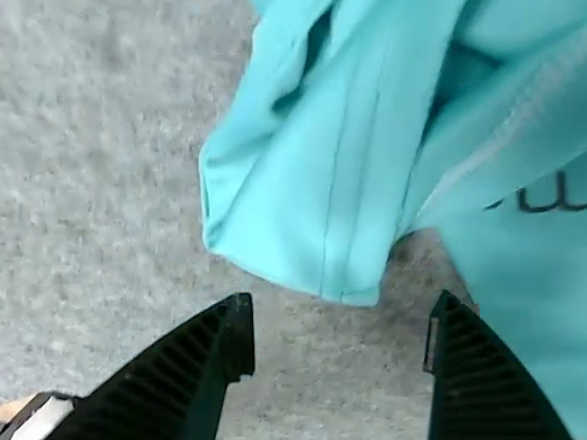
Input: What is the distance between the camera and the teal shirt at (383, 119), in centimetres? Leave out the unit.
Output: 11.8
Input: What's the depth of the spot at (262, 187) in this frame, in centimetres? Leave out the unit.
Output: 13.1
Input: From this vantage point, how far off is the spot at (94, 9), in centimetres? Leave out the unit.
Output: 14.3
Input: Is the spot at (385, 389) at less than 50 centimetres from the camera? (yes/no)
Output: Yes
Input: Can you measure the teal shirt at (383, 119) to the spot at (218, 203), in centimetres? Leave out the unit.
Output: 5.8
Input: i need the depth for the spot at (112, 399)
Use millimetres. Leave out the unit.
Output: 94
